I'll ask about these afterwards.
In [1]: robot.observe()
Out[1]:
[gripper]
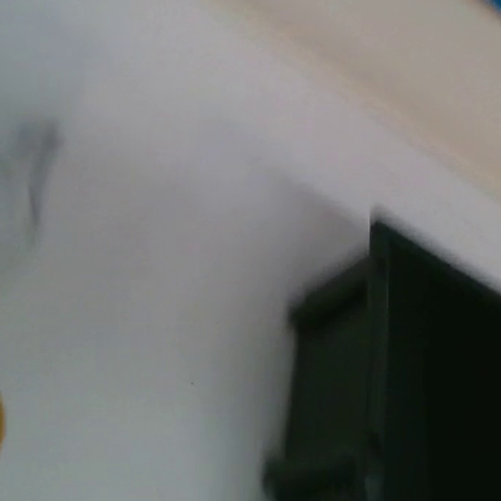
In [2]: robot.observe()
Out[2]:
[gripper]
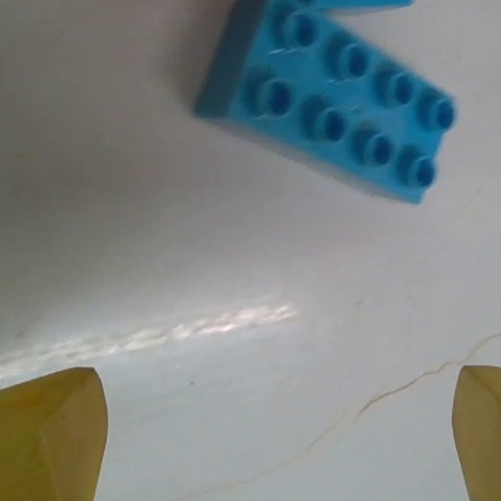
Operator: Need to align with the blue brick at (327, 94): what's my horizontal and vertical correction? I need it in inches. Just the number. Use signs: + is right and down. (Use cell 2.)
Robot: [0.5, -1.3]
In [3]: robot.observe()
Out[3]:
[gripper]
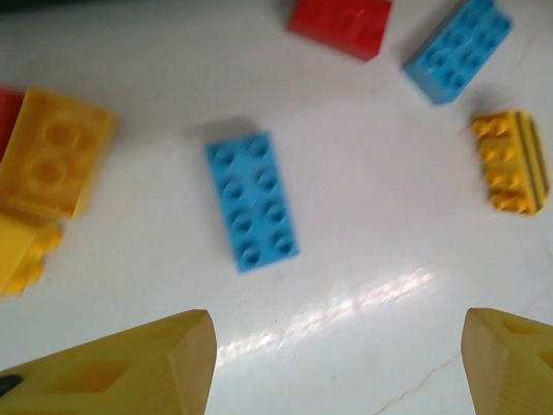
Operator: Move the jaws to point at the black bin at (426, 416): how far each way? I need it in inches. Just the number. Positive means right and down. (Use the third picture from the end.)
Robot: [3.7, 8.1]
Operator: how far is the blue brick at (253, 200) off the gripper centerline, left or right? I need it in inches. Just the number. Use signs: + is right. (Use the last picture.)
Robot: -1.6
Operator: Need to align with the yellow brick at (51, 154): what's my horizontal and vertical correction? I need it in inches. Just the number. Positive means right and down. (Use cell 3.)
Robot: [-4.6, -0.4]
